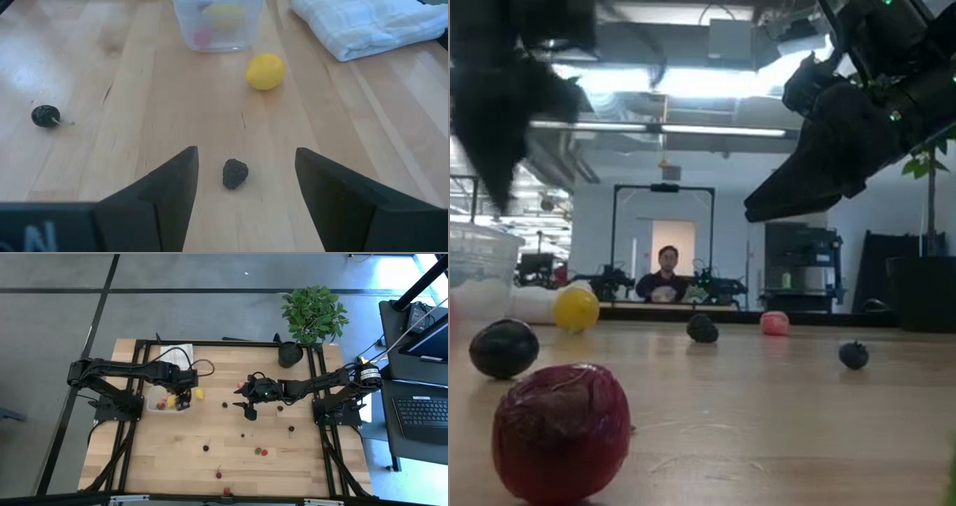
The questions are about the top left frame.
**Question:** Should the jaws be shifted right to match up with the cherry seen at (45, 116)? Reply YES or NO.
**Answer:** NO

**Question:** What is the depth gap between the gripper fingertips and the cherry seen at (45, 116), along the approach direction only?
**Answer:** 13 centimetres

